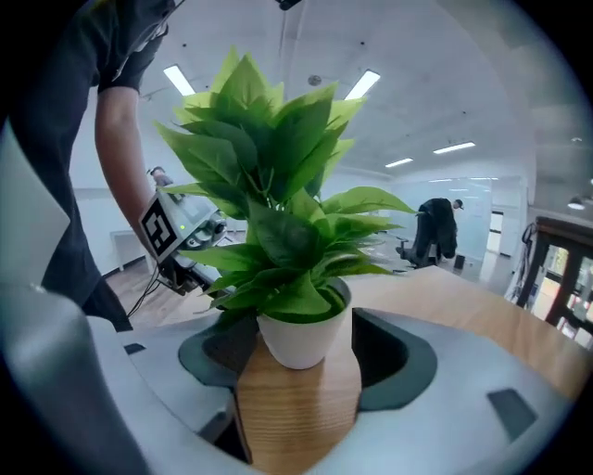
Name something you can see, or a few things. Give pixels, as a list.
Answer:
- white pot [297,339]

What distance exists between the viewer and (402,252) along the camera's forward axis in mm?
1611

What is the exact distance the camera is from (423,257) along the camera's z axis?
1.300 meters
